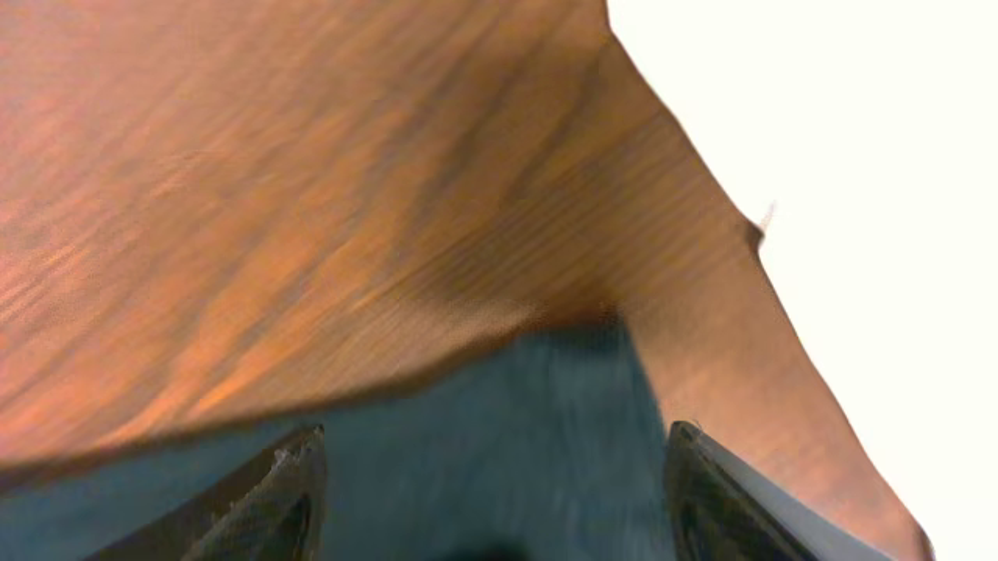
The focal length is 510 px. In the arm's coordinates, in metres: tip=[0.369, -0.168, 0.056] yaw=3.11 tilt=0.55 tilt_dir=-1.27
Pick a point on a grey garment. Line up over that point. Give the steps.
Grey garment: at (504, 465)
Going straight down, the gripper lands at: (536, 405)
Gap right in the picture ~ -0.010 m
Gap up in the picture ~ -0.020 m
Picture right, in the arm's axes = (cos(yaw), sin(yaw)) = (cos(3.11), sin(3.11)) = (-1.000, 0.032)
Picture up, in the arm's axes = (-sin(yaw), cos(yaw)) = (-0.032, -1.000)
Move = gap right * picture right + gap up * picture up = -0.010 * (-1.000, 0.032) + (-0.020) * (-0.032, -1.000) = (0.011, 0.020) m
Goal = tip + move = (0.369, -0.168) + (0.011, 0.020) = (0.380, -0.148) m
Distance to move = sqrt(0.011**2 + 0.020**2) = 0.023 m
Lined up before the move (within 0.02 m)? 0.023 >= 0.02, so no
